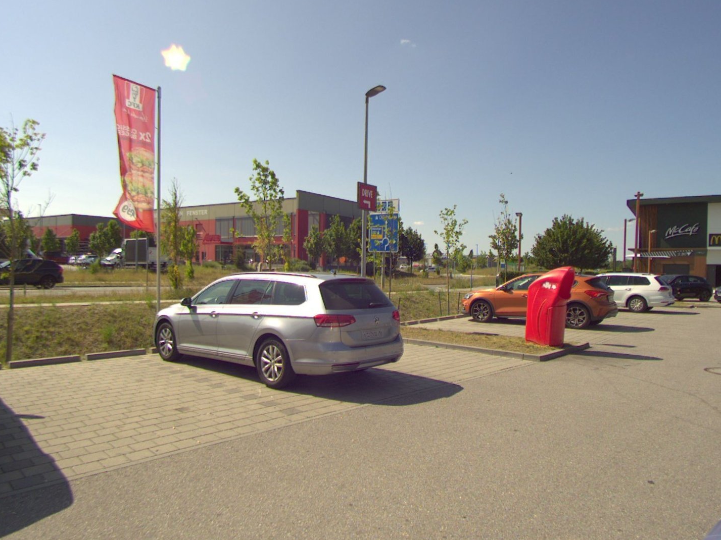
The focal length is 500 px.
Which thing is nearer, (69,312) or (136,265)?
(69,312)

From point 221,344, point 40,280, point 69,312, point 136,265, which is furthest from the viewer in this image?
point 136,265

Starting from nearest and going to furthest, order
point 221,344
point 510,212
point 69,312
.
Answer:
point 221,344 → point 69,312 → point 510,212

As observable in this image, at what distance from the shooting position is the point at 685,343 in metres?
10.7

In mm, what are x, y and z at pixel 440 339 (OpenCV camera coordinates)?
(1649, 1400, 10574)

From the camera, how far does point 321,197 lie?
76.5 m

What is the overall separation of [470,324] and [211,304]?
29.3 feet

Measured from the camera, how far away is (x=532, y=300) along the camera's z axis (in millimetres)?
9906

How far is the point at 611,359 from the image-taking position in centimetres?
874

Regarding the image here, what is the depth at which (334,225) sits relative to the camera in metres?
67.1

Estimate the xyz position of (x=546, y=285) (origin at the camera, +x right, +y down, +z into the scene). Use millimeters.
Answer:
(3524, 289, 9726)

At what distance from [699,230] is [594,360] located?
5675 centimetres

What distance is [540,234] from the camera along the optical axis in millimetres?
48444

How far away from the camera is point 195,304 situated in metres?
7.80

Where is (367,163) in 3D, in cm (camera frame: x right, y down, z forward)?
(15, -264, 1296)

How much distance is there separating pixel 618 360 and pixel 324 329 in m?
5.57

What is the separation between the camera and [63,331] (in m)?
13.9

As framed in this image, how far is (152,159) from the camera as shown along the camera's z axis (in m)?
14.1

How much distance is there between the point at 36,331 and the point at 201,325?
9.00m

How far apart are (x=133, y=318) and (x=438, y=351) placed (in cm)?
1053

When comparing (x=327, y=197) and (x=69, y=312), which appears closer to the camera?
(x=69, y=312)

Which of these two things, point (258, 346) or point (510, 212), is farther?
point (510, 212)

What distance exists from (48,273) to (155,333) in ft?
78.4
